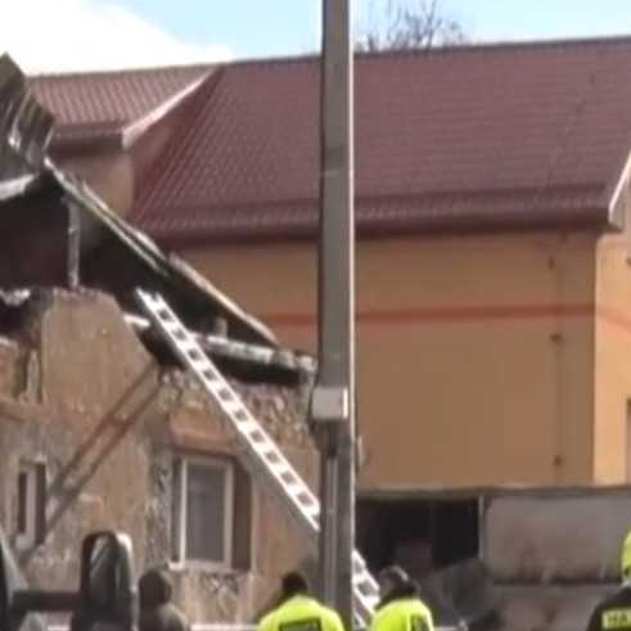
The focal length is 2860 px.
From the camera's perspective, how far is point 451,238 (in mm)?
36909

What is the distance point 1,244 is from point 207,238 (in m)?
13.2

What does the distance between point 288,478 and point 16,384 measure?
3.34m

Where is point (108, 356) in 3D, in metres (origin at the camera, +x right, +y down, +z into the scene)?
(-1.76, 0.35, 24.37)

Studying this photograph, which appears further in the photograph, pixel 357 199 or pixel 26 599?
pixel 357 199

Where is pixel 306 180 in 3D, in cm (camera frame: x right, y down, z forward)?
(-12, -177, 3783)

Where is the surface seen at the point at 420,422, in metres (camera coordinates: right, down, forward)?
(1.36, 1.38, 36.97)

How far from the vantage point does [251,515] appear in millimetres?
26979

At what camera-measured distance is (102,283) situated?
26.1 meters

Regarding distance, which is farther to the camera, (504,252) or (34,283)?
(504,252)

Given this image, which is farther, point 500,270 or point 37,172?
point 500,270

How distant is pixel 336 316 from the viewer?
20797mm

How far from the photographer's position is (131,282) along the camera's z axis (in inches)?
1038

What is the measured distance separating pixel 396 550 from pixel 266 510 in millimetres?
3926

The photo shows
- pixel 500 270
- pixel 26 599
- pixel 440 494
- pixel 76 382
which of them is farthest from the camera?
pixel 500 270

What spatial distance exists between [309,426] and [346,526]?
6.26 meters

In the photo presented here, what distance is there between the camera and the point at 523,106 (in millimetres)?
39053

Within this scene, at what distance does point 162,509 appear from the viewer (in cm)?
2544

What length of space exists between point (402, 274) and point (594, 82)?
4.26 m

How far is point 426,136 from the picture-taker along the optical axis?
38.9 meters

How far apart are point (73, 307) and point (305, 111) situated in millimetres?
16395

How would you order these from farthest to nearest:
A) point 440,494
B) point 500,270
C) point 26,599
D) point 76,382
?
point 500,270
point 440,494
point 76,382
point 26,599

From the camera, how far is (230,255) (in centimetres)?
3808
